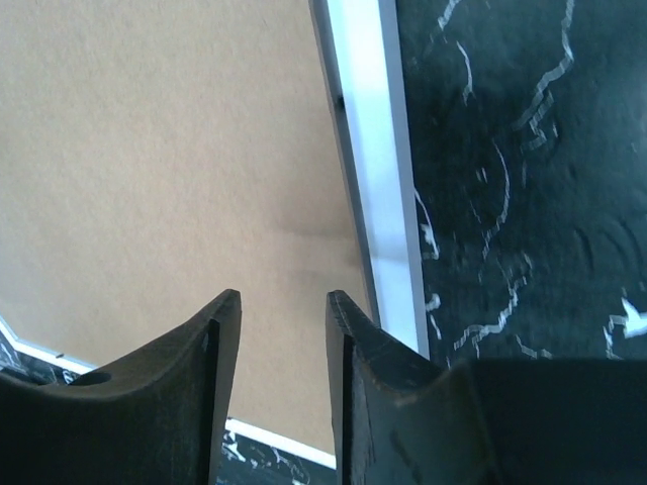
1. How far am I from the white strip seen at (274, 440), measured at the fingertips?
0.184 metres
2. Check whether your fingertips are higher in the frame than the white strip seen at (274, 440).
yes
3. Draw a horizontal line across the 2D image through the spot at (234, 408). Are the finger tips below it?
no
